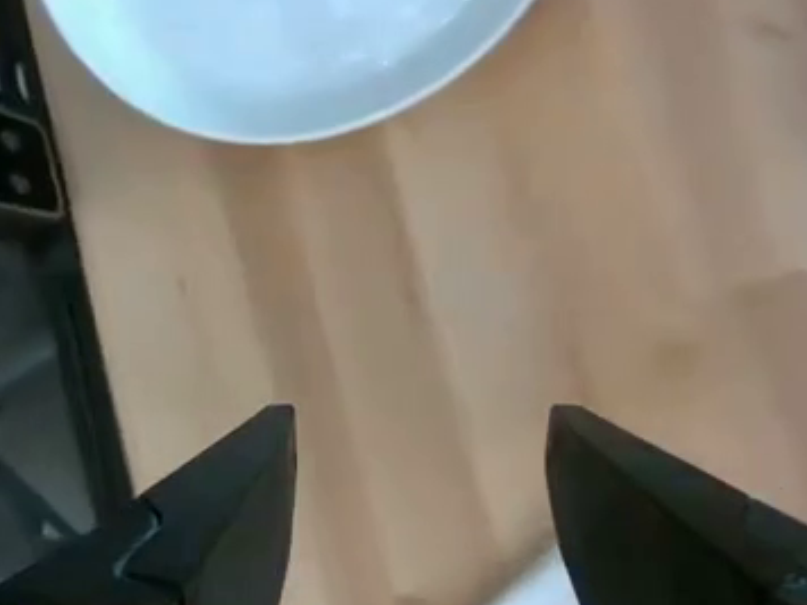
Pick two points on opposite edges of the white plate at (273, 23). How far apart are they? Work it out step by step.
Real size ≈ 18.2 cm
Edges: (57, 26), (511, 26)
Apparent size = 511 − 57 = 454 px
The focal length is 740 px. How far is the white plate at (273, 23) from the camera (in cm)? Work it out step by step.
Depth = focal length × real size / apparent size = 740 × 18.2 / 454 = 29.7 cm
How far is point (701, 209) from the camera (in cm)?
26.8
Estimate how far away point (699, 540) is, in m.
0.07
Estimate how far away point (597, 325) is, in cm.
27.3
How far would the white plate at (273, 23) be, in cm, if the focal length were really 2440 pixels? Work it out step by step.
Depth = focal length × real size / apparent size = 2440 × 18.2 / 454 = 97.8 cm
